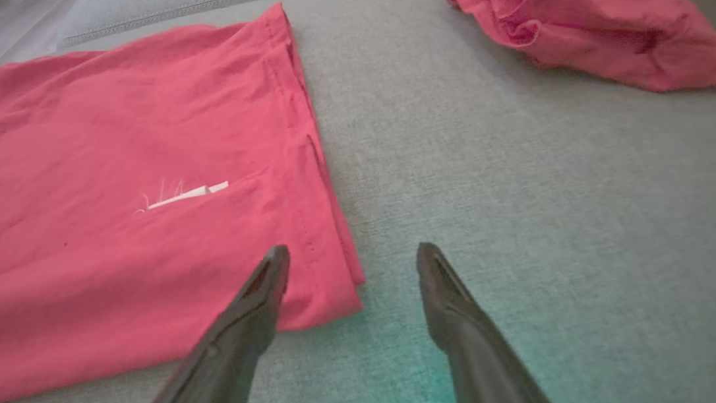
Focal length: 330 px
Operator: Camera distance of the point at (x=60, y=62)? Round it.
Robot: ~9 inches
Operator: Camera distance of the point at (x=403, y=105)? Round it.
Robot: ~7 inches
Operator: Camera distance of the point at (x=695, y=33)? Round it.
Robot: ~7 inches
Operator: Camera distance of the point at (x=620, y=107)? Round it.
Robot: ~7 inches
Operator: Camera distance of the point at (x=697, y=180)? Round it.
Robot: ~6 inches
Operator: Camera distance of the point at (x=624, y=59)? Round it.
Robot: ~7 inches
